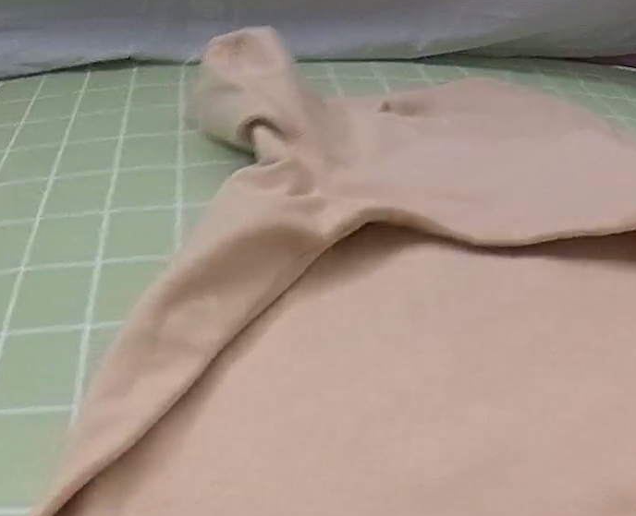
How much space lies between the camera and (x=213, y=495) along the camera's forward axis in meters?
0.214

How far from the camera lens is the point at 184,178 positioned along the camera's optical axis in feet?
1.276

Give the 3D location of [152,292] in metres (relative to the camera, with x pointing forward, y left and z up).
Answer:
(0.260, 0.063, -0.012)

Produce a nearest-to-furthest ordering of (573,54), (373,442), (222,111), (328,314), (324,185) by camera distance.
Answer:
(373,442)
(328,314)
(324,185)
(222,111)
(573,54)

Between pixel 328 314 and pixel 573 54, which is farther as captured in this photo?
pixel 573 54

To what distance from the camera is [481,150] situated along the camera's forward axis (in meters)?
0.401

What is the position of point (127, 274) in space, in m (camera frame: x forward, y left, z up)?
(0.312, 0.088, -0.006)

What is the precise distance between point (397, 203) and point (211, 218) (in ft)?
0.291

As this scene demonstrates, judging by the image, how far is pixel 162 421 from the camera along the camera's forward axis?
0.786ft

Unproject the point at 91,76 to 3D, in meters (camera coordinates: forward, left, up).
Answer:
(0.529, 0.177, 0.155)

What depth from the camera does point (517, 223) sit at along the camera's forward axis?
0.331 meters

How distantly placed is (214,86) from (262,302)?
17.1cm

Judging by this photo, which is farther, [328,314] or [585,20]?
[585,20]

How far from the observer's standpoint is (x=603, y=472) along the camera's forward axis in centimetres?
22.8

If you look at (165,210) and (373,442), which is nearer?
(373,442)

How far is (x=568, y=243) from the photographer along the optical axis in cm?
33.9

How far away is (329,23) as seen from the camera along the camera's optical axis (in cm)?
55.2

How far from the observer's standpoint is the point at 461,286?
0.299m

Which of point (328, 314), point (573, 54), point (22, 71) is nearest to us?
point (328, 314)

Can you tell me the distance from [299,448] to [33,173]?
10.45 inches

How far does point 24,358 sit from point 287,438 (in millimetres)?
118

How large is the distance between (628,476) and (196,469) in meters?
0.159

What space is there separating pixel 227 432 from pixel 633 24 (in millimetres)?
565
